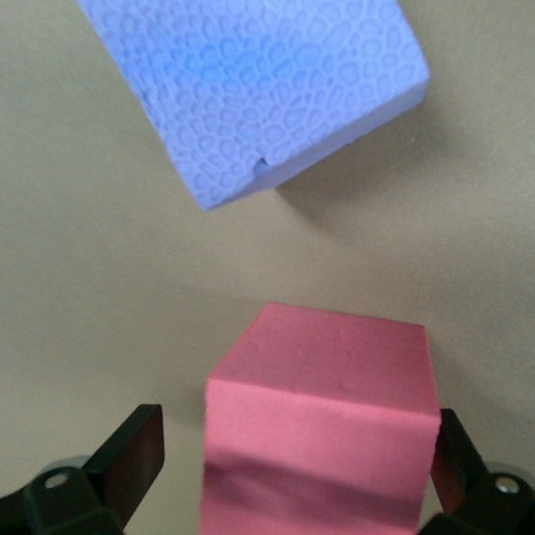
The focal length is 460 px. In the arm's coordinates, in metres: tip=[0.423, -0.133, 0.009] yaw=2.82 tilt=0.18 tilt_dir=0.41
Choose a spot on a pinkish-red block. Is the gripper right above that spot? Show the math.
Pinkish-red block: pixel (320, 425)
Spot straight below the gripper: (297, 430)
Gap right in the image ≈ 0.016 m
Gap up in the image ≈ 0.031 m
Image right, in the arm's axes = (cos(yaw), sin(yaw)) = (cos(2.82), sin(2.82)) = (-0.949, 0.316)
Image up, in the arm's axes = (-sin(yaw), cos(yaw)) = (-0.316, -0.949)
Move = gap right × image right + gap up × image up = 0.016 × (-0.949, 0.316) + 0.031 × (-0.316, -0.949) = (-0.025, -0.024) m
Target = tip + move = (0.423, -0.133) + (-0.025, -0.024) = (0.398, -0.157) m
Length of the move = √((-0.025)² + (-0.024)²) = 0.035 m
Lined up (within 0.02 m)? 0.035 ≥ 0.02, so no
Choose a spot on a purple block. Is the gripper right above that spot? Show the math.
Purple block: pixel (255, 74)
Spot straight below the gripper: (297, 430)
Gap right in the image ≈ 0.004 m
Gap up in the image ≈ 0.113 m
Image right, in the arm's axes = (cos(yaw), sin(yaw)) = (cos(2.82), sin(2.82)) = (-0.949, 0.316)
Image up, in the arm's axes = (-sin(yaw), cos(yaw)) = (-0.316, -0.949)
Move = gap right × image right + gap up × image up = 0.004 × (-0.949, 0.316) + 0.113 × (-0.316, -0.949) = (-0.040, -0.106) m
Target = tip + move = (0.423, -0.133) + (-0.040, -0.106) = (0.383, -0.239) m
Length of the move = √((-0.040)² + (-0.106)²) = 0.113 m
Lined up (within 0.02 m)? 0.113 ≥ 0.02, so no
